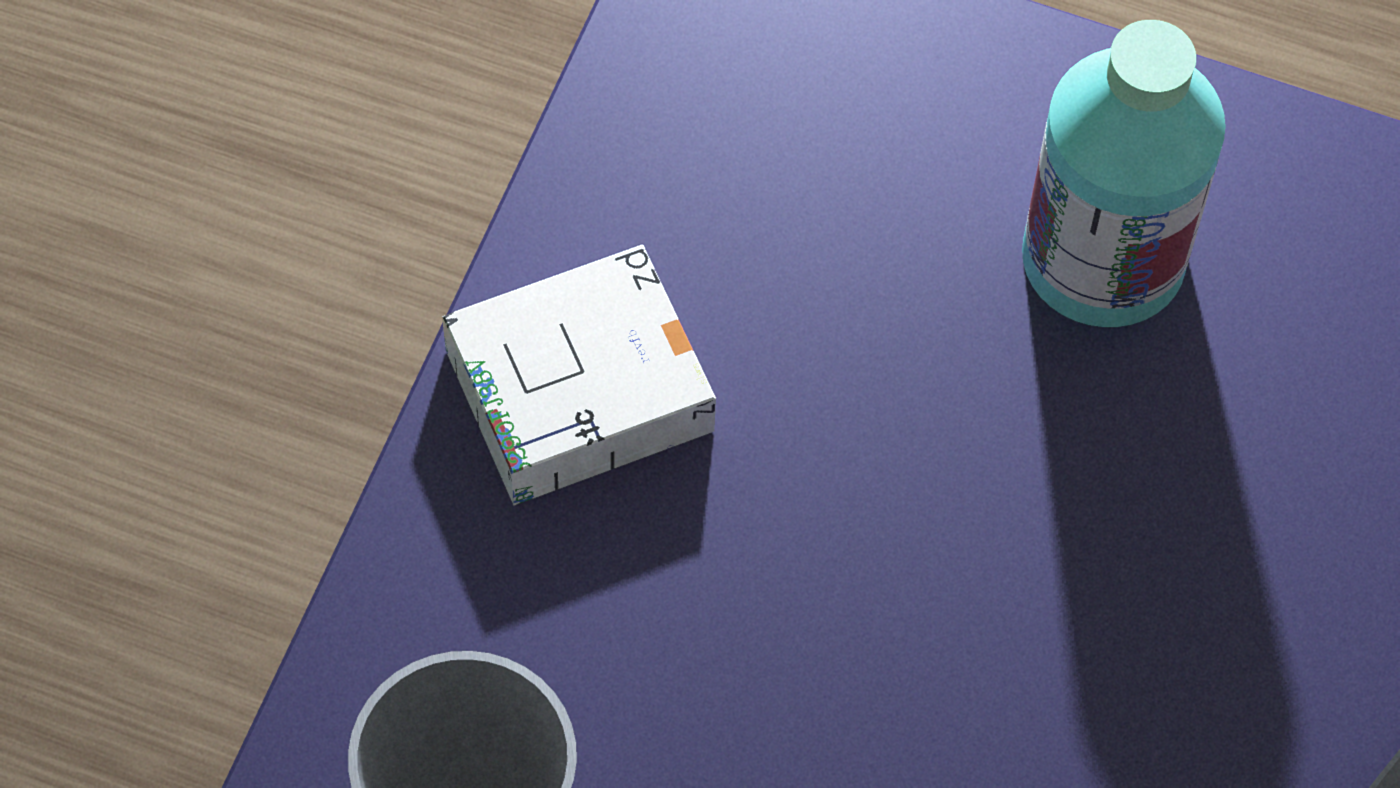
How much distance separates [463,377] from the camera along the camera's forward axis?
1.296 meters

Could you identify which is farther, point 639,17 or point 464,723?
point 639,17

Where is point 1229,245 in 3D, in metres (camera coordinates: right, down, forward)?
(0.206, -0.058, 1.345)

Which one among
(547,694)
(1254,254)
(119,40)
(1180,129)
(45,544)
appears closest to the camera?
(547,694)

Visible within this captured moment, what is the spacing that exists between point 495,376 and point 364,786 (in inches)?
7.75

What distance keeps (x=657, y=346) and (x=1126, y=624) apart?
0.660ft

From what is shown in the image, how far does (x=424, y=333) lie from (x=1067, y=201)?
0.811m

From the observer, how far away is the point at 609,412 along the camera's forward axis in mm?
1275

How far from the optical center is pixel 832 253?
4.397 ft

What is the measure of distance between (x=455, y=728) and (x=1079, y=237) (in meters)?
0.295

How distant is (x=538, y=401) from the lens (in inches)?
50.25

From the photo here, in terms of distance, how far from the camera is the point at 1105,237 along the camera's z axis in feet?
4.162

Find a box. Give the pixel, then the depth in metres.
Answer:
[579, 374], 1.282 metres

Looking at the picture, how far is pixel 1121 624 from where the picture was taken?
4.169ft

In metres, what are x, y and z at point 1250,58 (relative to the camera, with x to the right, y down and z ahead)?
(0.336, -0.205, 2.116)

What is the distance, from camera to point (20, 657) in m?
1.921

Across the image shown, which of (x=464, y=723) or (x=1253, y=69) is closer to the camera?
(x=464, y=723)

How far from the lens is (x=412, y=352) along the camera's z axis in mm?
2012
